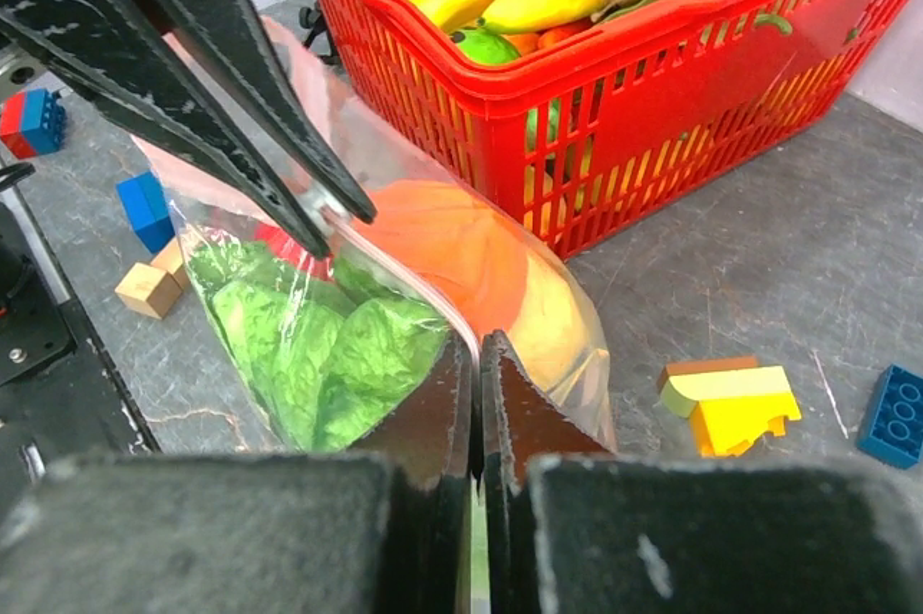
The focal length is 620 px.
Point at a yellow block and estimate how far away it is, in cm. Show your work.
Position in the image: (728, 421)
Edge pixels: (691, 430), (786, 421)
Size in pixels = √((786 - 691)² + (430 - 421)²) = 95 px
Physical size ≈ 6.3 cm
Depth = focal length · physical size / size in pixels = 620 · 6.3 / 95 = 41.1 cm
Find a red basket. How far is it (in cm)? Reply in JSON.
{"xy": [678, 89], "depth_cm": 38.7}
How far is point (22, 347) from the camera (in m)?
0.473
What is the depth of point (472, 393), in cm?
10.7
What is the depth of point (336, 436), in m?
0.172
